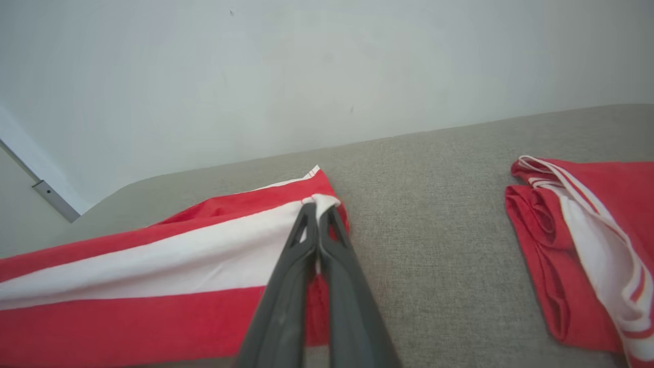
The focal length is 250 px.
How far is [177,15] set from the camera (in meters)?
0.475

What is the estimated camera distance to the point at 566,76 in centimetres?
39.6

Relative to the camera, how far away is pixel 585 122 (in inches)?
10.71

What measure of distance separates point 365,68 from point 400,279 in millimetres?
397

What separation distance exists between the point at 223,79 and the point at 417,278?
53.9 centimetres

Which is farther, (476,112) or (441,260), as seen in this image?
(476,112)

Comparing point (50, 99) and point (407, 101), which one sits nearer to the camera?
point (407, 101)

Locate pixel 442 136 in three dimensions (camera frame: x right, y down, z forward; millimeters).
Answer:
(146, -59, 318)

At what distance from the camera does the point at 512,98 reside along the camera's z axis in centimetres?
43.5

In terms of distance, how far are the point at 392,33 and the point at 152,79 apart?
535 millimetres

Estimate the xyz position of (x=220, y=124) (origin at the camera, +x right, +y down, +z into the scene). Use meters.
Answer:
(-0.254, -0.139, 0.600)

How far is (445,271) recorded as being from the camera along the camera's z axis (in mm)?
174

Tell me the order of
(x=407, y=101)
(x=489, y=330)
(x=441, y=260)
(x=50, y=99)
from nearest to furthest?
(x=489, y=330)
(x=441, y=260)
(x=407, y=101)
(x=50, y=99)

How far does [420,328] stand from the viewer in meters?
0.152

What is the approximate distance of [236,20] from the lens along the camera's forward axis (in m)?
0.458

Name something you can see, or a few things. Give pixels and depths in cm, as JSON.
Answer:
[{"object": "folded garment", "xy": [577, 246], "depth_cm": 14.2}]

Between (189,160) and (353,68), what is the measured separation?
50.8 cm

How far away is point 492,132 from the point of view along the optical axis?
0.296 m
